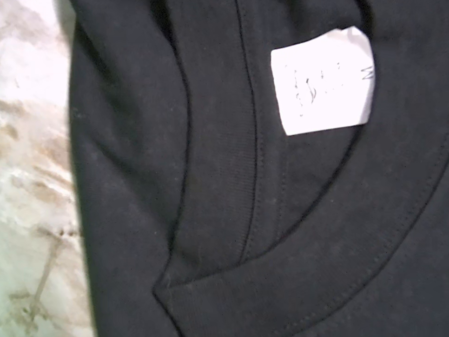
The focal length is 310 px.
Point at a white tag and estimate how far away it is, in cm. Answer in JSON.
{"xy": [322, 69], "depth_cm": 10.6}
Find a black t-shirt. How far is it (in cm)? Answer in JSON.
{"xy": [421, 243], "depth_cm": 9.7}
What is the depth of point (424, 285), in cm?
9.7
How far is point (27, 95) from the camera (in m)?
0.13
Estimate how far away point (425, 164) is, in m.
0.10
